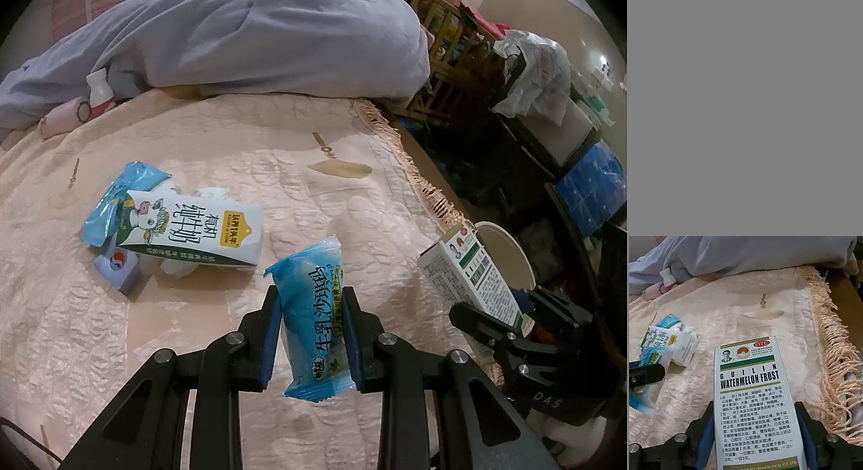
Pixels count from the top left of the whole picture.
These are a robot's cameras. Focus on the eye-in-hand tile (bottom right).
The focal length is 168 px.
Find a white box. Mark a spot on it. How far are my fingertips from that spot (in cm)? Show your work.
Where the fingertips would meet: at (754, 408), depth ≈ 12.9 cm
White box: at (754, 406), depth ≈ 9.7 cm
Forward = object depth − fingertip depth = 9.7 − 12.9 = -3.2 cm
Right of the fingertips ≈ 0.0 cm
Down from the fingertips ≈ -1.0 cm
Straight-line distance = √(forward² + right² + down²) = √((-3.2)² + 0.0² + (-1.0)²) = 3.4 cm
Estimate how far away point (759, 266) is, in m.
0.32
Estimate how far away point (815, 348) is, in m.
0.20
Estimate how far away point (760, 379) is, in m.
0.11
